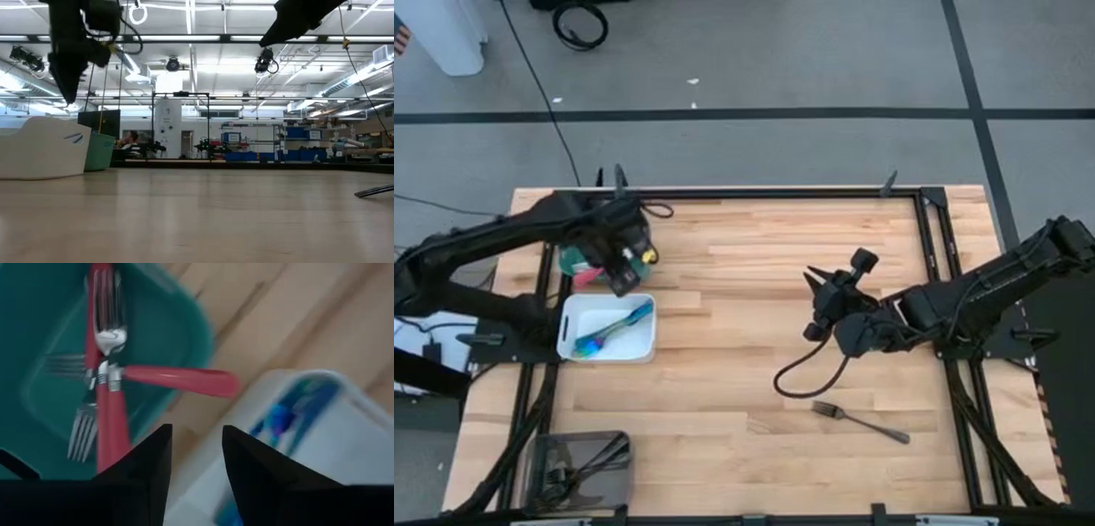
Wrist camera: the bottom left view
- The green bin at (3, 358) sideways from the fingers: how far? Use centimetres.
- Maybe 16.1 cm to the left.
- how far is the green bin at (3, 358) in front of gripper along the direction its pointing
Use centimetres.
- 10.2 cm in the pointing direction.
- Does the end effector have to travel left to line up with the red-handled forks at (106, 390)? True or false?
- true
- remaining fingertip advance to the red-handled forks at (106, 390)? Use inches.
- Something like 4.1 in.
